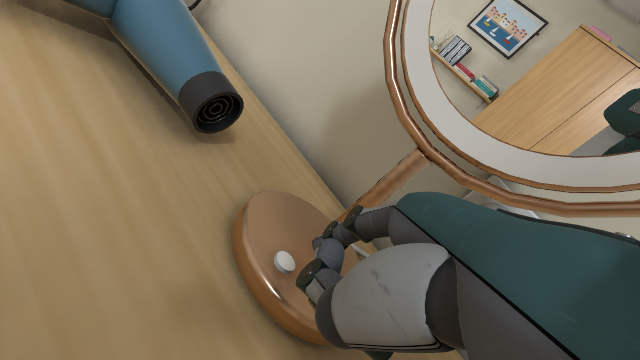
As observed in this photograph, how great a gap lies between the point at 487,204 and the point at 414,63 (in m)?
0.220

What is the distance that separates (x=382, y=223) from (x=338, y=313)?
2.20 inches

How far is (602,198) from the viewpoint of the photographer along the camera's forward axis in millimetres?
325

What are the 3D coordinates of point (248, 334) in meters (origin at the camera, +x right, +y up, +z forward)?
(-0.045, -0.098, 0.198)

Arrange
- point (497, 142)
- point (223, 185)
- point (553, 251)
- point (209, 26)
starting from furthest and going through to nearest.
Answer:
point (209, 26) → point (223, 185) → point (497, 142) → point (553, 251)

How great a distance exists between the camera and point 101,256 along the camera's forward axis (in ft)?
0.554

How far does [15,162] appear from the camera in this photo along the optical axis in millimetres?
172

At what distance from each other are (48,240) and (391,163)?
14.25 inches

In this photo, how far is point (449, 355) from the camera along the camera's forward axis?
361mm

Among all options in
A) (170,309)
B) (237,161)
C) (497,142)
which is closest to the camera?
(170,309)

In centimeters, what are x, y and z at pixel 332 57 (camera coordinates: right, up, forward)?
(1.9, 18.2, 46.5)

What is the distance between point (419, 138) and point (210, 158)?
0.635 ft

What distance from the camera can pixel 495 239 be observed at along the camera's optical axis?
0.235 ft

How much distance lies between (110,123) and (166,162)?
49mm

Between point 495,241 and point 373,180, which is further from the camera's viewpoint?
point 373,180

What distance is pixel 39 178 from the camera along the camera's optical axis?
0.175m

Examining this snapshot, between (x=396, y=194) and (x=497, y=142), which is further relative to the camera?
(x=396, y=194)

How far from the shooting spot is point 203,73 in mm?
273

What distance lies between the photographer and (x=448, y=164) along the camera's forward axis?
0.223 metres

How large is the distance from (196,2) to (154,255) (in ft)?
1.725

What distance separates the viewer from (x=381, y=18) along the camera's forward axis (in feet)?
1.409

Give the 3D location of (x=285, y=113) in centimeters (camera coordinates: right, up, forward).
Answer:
(-5.6, 10.8, 50.6)

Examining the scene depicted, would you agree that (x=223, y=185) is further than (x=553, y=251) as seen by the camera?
Yes
